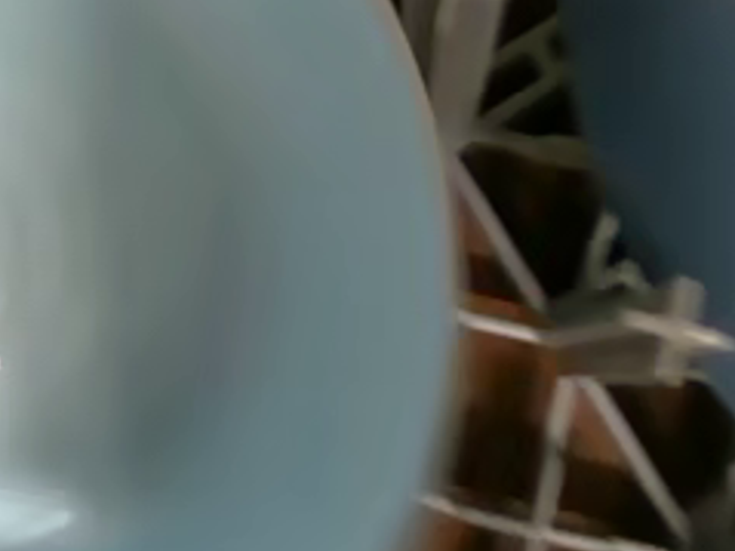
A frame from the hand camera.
Query: In the actual world, pixel (536, 410) is how far from pixel (675, 435), in cm?
Result: 2.9 centimetres
Query: i need the depth for pixel (675, 435)
1. 20.5 centimetres
2. 42.6 centimetres
Result: 1
Query: From the camera, how far is pixel (690, 189)?
1. 28.3 centimetres
2. 40.7 centimetres
3. 13.7 centimetres
4. 19.7 centimetres
Result: 3
Query: What distance is pixel (542, 124) from the camera at?
1. 15.3 centimetres
2. 21.4 centimetres
Result: 2
Query: Looking at this photo, what's the depth of pixel (536, 410)?
1. 21.4 centimetres
2. 33.2 centimetres
Result: 1
Query: depth from camera for pixel (139, 398)
1. 42.3 centimetres
2. 20.1 centimetres
3. 9.5 centimetres
4. 4.5 centimetres
Result: 2
